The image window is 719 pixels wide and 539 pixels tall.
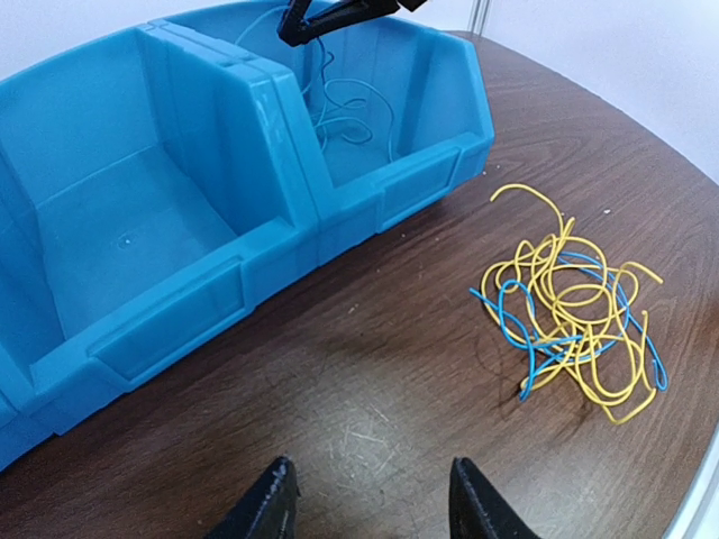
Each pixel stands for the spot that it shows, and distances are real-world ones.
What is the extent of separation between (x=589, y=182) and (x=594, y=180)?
0.52 inches

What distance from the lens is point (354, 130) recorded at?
0.32m

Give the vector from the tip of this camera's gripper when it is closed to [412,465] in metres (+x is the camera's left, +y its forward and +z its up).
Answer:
(-0.019, 0.063, -0.030)

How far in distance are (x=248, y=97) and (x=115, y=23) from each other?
0.47 meters

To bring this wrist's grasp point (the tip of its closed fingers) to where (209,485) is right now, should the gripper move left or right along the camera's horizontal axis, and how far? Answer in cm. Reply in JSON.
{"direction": "left", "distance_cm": 7.1}

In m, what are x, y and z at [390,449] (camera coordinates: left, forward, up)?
(-0.010, 0.159, -0.076)

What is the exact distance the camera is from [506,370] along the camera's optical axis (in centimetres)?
19.1

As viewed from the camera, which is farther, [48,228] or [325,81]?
[325,81]

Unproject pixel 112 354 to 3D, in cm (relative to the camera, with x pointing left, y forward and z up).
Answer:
(10.0, 12.3, -2.9)

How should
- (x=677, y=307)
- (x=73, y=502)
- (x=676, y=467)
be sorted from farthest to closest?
1. (x=677, y=307)
2. (x=676, y=467)
3. (x=73, y=502)

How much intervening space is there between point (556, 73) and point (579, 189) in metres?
0.44

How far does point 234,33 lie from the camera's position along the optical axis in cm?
27.0

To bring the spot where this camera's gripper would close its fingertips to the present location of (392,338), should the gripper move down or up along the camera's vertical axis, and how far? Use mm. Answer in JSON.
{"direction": "up", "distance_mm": 23}

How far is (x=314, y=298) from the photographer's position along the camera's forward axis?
20.8cm

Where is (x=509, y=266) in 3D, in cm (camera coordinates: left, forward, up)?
(-9.3, 23.9, 1.0)

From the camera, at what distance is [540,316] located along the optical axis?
216 millimetres

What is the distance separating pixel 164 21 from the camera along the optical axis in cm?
21.1

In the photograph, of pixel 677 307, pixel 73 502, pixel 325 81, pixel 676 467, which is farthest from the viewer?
pixel 325 81

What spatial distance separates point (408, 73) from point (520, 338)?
0.659ft

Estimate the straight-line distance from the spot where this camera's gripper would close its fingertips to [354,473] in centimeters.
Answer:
6.6

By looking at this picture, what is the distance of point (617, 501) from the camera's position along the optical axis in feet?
0.47

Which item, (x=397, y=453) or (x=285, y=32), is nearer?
(x=397, y=453)

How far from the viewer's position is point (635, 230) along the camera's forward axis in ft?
0.95

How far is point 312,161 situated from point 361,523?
0.16 meters

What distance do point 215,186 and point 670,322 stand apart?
33.7 centimetres

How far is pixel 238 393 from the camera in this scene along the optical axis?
169 millimetres

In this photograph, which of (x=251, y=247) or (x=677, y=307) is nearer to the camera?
(x=251, y=247)
